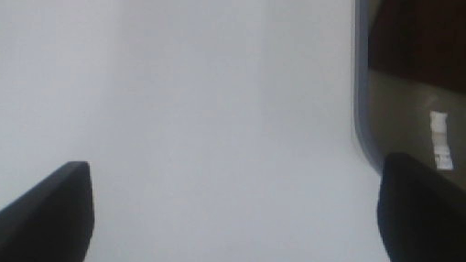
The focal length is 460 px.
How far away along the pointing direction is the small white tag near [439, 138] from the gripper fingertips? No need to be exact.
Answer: 11 in more.
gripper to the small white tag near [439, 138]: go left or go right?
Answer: Right, no doubt.
